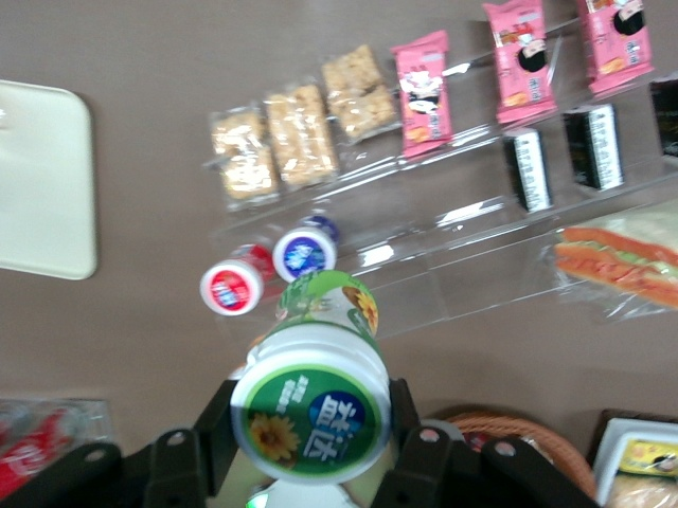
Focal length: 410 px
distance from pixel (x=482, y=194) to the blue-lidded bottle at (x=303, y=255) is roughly 0.265 meters
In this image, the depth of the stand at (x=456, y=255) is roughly 0.544 meters.
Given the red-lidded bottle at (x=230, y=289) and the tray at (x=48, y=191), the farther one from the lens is the tray.
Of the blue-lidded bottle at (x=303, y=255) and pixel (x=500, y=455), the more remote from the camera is the blue-lidded bottle at (x=303, y=255).
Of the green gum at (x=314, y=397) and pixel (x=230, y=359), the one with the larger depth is pixel (x=230, y=359).
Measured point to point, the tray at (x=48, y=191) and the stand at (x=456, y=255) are 0.577 meters apart.
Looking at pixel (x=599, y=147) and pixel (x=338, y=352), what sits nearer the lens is pixel (x=338, y=352).
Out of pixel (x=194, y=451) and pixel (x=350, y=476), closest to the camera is pixel (x=194, y=451).
